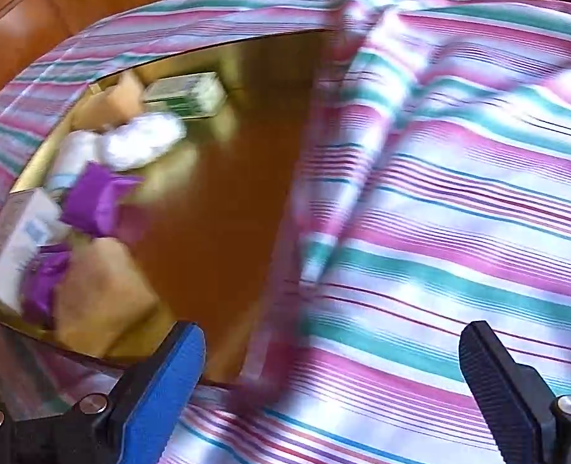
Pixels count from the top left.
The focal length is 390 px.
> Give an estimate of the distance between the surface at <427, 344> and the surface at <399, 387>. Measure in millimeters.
Looks like 27 millimetres.
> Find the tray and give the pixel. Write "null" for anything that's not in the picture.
<226, 218>
